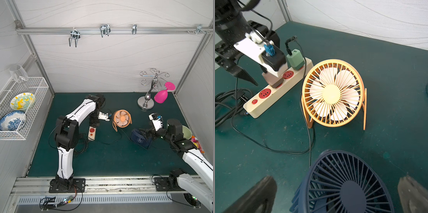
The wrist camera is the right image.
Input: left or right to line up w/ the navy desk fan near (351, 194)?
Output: right
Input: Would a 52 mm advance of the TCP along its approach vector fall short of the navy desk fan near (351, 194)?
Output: No
